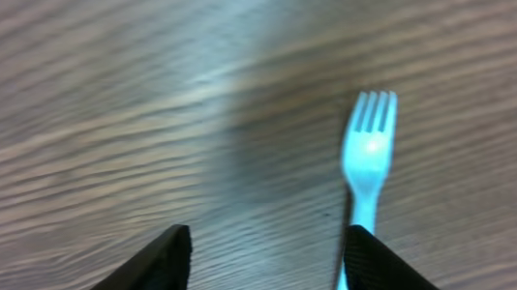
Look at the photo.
The forward distance from the fingertips along the gripper's pointing direction to the pale blue fork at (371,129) is 0.07 meters.
Relative to my fingers, the pale blue fork is on my right.
